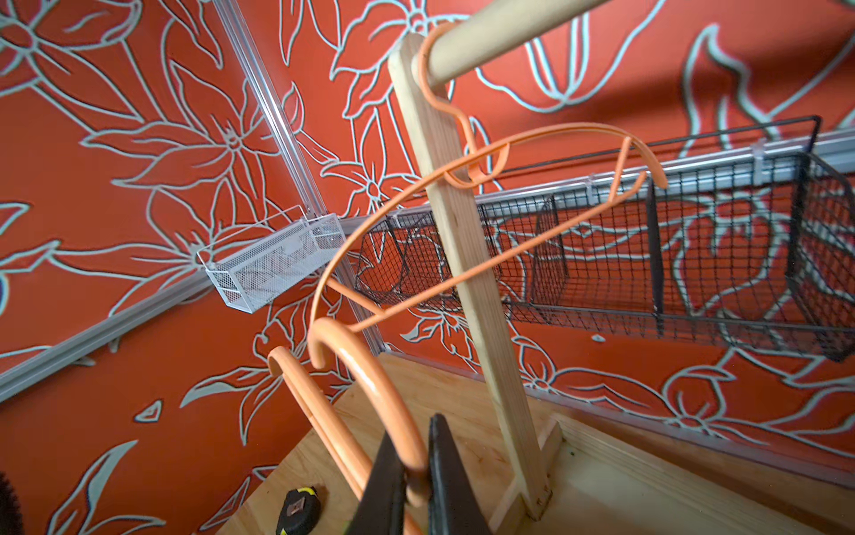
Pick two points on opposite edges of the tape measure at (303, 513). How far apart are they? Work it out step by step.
Real size: about 7.1 cm
Endpoints: (282, 507), (318, 517)
Size in the image = sqrt((318 - 282)^2 + (517 - 507)^2) = 37 px
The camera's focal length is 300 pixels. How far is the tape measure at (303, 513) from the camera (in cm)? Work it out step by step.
Depth = focal length * real size / size in the image = 300 * 7.1 / 37 = 57.6 cm
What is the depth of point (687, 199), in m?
0.353
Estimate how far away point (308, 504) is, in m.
0.549
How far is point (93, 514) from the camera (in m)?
0.510
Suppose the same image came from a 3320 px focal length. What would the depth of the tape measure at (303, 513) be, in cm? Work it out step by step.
Depth = focal length * real size / size in the image = 3320 * 7.1 / 37 = 637.1 cm
